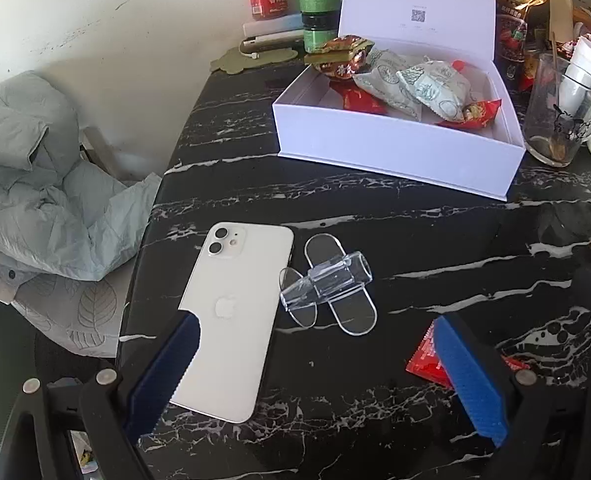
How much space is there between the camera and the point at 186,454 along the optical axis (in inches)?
5.80

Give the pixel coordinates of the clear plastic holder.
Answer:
[327,286]

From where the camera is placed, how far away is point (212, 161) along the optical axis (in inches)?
12.18

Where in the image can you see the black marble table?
[377,442]

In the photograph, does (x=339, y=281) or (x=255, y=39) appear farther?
(x=255, y=39)

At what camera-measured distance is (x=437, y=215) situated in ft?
0.75

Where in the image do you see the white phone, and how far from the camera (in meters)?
(233, 318), 0.193 meters

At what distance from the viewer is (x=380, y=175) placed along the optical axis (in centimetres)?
26.3

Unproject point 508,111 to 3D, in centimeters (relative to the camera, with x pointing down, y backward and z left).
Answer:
(-12.9, -23.1, -21.3)

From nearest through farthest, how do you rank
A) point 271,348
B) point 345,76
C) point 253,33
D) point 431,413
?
point 431,413 → point 271,348 → point 345,76 → point 253,33

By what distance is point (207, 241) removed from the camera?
234 millimetres

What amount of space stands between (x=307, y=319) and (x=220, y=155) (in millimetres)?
207

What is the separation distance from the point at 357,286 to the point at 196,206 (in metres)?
0.17

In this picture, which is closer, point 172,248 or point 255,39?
point 172,248

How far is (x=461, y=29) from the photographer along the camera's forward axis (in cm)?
29.1

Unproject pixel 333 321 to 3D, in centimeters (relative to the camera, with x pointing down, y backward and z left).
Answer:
(5.3, -19.1, -2.4)

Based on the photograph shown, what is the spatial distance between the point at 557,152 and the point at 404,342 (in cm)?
26.6

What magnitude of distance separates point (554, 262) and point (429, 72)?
0.23m

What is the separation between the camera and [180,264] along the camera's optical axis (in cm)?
23.5

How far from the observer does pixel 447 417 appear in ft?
0.46
